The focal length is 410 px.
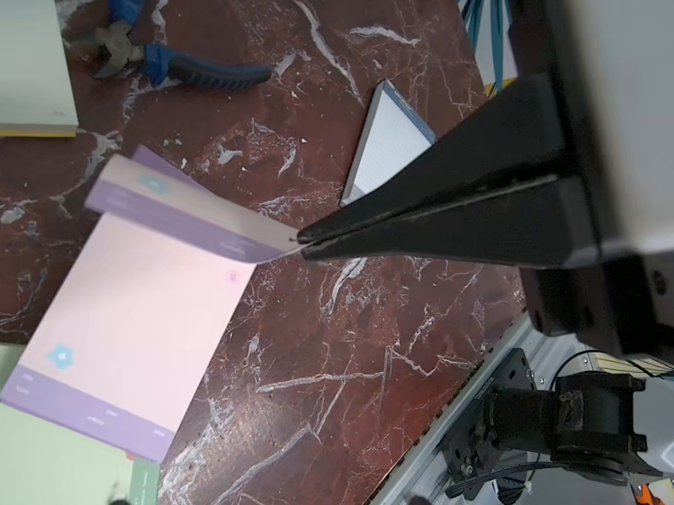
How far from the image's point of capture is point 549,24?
0.109 metres

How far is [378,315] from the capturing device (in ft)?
1.356

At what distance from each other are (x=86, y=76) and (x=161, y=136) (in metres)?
0.058

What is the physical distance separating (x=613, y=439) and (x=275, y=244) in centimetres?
38.4

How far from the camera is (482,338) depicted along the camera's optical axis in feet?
1.757

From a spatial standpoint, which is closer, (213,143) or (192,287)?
(192,287)

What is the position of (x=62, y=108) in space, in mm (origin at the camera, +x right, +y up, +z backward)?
(-166, 82, -227)

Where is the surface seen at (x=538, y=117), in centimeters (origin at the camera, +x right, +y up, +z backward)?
(4.6, 2.9, -10.9)

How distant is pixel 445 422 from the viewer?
455 mm

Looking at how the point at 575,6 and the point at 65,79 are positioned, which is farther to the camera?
the point at 65,79

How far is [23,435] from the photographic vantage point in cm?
18.4

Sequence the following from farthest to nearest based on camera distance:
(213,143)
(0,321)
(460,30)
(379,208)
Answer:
(460,30) → (213,143) → (0,321) → (379,208)

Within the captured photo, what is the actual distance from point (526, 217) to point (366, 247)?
0.043 meters

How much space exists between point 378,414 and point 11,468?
0.296 m

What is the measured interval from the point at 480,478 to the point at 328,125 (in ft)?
1.241

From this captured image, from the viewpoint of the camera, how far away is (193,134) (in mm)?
303

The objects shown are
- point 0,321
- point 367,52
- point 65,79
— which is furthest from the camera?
point 367,52

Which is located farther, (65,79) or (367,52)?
(367,52)

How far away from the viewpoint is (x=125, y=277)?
0.715 feet

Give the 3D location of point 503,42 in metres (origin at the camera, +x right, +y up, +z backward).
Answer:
(0.237, 0.289, -0.681)

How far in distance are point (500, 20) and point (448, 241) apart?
0.663 meters

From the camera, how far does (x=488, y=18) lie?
67.9cm

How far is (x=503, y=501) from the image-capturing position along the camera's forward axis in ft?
1.621
